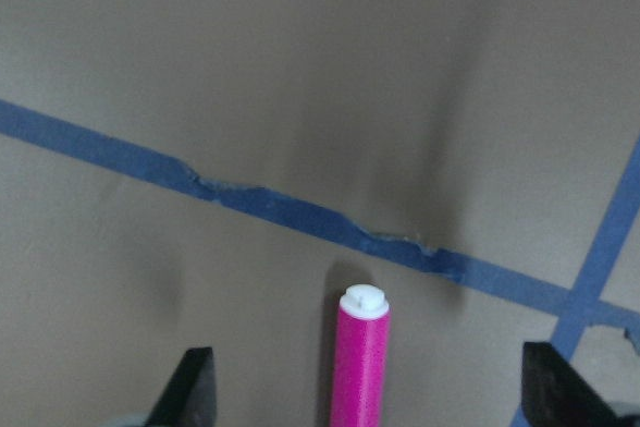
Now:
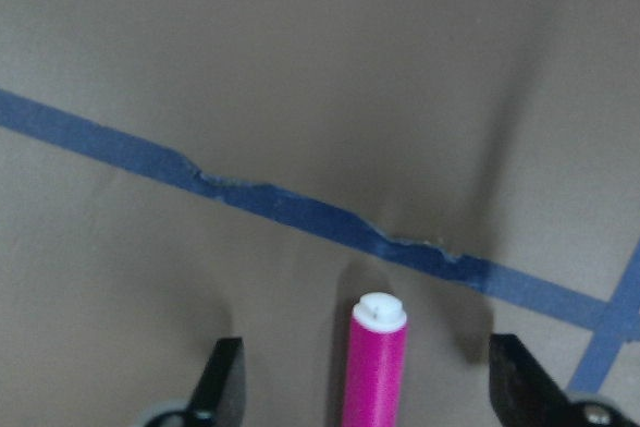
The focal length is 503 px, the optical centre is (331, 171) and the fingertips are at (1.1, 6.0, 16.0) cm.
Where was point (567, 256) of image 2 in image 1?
[533, 249]
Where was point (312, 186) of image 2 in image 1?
[301, 189]
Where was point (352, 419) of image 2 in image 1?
[341, 404]
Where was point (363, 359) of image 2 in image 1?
[350, 345]
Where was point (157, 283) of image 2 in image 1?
[158, 281]
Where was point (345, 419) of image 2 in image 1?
[334, 404]
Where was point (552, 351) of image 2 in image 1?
[521, 335]
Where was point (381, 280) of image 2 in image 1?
[365, 273]
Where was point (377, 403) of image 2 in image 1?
[364, 387]
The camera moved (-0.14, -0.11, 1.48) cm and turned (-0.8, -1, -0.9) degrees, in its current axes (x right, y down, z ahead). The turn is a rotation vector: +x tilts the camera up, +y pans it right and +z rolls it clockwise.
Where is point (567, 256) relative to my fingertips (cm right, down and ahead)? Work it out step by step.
In image 1: (533, 249)
Lens distortion: small
With the camera's turn undone = (533, 249) rotated by (0.8, 1, 0.9) degrees = (542, 246)
Disparity in x = 542 − 567 = -25 px
Pixels from centre = 542 − 331 = 211 px
Depth = (focal length × move right − pixels from centre × move ahead) ÷ disparity = (503 × (-0.14) − 211 × 1.48) ÷ (-25) = (-70.42 − 312.28) ÷ (-25) = -382.7 ÷ (-25) = 15.3 cm
Right of the camera = (x − centre x) × depth ÷ focal length = (567 − 331) × 15.3 ÷ 503 = 7.2 cm
Down from the camera = (y − centre y) × depth ÷ focal length = (256 − 171) × 15.3 ÷ 503 = 2.6 cm
Offset = (right, down, depth) − fingertips = (7.2, 2.6, 15.3) − (1.1, 6.0, 16.0) = (6.1, -3.4, -0.7) cm
Between the fingers? no
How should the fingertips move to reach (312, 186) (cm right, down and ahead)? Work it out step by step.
In image 1: (301, 189)
Lens distortion: small
With the camera's turn undone = (301, 189) rotated by (0.8, 1, 0.9) degrees = (310, 182)
Disparity in y = 182 − 186 = -4 px, too small to triangulate
Depth ≈ 14.3 cm
Right of the camera = (x − centre x) × depth ÷ focal length = (312 − 331) × 14.3 ÷ 503 = -0.5 cm
Down from the camera = (y − centre y) × depth ÷ focal length = (186 − 171) × 14.3 ÷ 503 = 0.4 cm
Offset = (right, down, depth) − fingertips = (-0.5, 0.4, 14.3) − (1.1, 6.0, 16.0) = (-1.6, -5.6, -1.7) cm
Between the fingers? no
